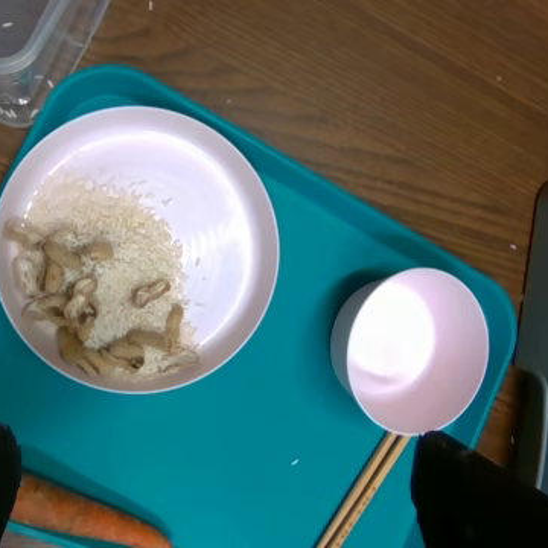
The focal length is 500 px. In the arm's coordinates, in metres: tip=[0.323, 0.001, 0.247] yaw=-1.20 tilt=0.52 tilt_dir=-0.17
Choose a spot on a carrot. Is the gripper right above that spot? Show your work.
Carrot: at (52, 509)
Where the gripper would land: (113, 319)
Offset right in the image ≈ -0.038 m
Offset up in the image ≈ -0.116 m
Image right, in the arm's axes = (cos(yaw), sin(yaw)) = (cos(-1.20), sin(-1.20)) = (0.362, -0.932)
Image up, in the arm's axes = (-sin(yaw), cos(yaw)) = (0.932, 0.362)
Move = offset right × image right + offset up × image up = -0.038 × (0.362, -0.932) + (-0.116) × (0.932, 0.362) = (-0.122, -0.007) m
Goal = tip + move = (0.323, 0.001) + (-0.122, -0.007) = (0.201, -0.006) m
Length of the move = √((-0.122)² + (-0.007)²) = 0.122 m
Lined up (within 0.02 m)? 0.122 ≥ 0.02, so no
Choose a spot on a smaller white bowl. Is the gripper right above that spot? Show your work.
Smaller white bowl: at (410, 337)
Where the gripper would land: (113, 319)
Offset right in the image ≈ 0.235 m
Offset up in the image ≈ -0.019 m
Image right, in the arm's axes = (cos(yaw), sin(yaw)) = (cos(-1.20), sin(-1.20)) = (0.362, -0.932)
Image up, in the arm's axes = (-sin(yaw), cos(yaw)) = (0.932, 0.362)
Move = offset right × image right + offset up × image up = 0.235 × (0.362, -0.932) + (-0.019) × (0.932, 0.362) = (0.067, -0.226) m
Goal = tip + move = (0.323, 0.001) + (0.067, -0.226) = (0.390, -0.225) m
Length of the move = √(0.067² + (-0.226)²) = 0.236 m
Lined up (within 0.02 m)? 0.236 ≥ 0.02, so no
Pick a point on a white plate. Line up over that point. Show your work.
White plate: at (122, 145)
Where the gripper would land: (113, 319)
Offset right in the image ≈ 0.005 m
Offset up in the image ≈ 0.115 m
Image right, in the arm's axes = (cos(yaw), sin(yaw)) = (cos(-1.20), sin(-1.20)) = (0.362, -0.932)
Image up, in the arm's axes = (-sin(yaw), cos(yaw)) = (0.932, 0.362)
Move = offset right × image right + offset up × image up = 0.005 × (0.362, -0.932) + 0.115 × (0.932, 0.362) = (0.109, 0.037) m
Goal = tip + move = (0.323, 0.001) + (0.109, 0.037) = (0.432, 0.038) m
Length of the move = √(0.109² + 0.037²) = 0.115 m
Lined up already (within 0.02 m)? 0.115 ≥ 0.02, so no
